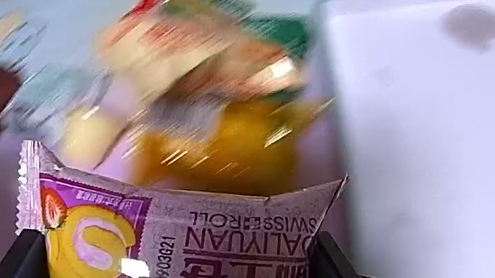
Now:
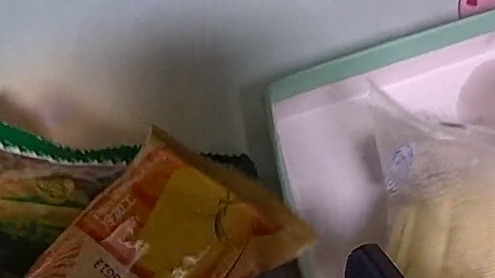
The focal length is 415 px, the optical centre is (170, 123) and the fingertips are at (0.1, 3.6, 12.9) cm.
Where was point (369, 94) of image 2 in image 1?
[380, 11]
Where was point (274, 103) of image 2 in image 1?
[322, 2]
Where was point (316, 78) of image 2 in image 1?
out of view
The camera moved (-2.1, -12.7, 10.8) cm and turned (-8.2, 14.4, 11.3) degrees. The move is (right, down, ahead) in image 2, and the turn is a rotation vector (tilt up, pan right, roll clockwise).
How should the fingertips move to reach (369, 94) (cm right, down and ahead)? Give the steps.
Match in image 1: (380, 11)
Lens distortion: too large to triangulate
Estimated depth ≈ 15.7 cm
Right of the camera ≈ 8.2 cm
Down from the camera ≈ -1.2 cm
Offset = (right, down, depth) - fingertips = (8.2, -1.2, 15.7) - (0.1, 3.6, 12.9) = (8.1, -4.8, 2.8) cm
Is that point where the fingertips would close? no
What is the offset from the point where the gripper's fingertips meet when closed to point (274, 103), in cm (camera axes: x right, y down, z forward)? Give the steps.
Match in image 1: (322, 2)
Lens distortion: too large to triangulate
Estimated depth ≈ 14.6 cm
Right of the camera = (x - centre x) * depth / focal length = (274 - 170) * 14.6 / 415 = 3.7 cm
Down from the camera = (y - centre y) * depth / focal length = (103 - 123) * 14.6 / 415 = -0.7 cm
Offset = (right, down, depth) - fingertips = (3.7, -0.7, 14.6) - (0.1, 3.6, 12.9) = (3.6, -4.3, 1.7) cm
Is that point where the fingertips would close? no
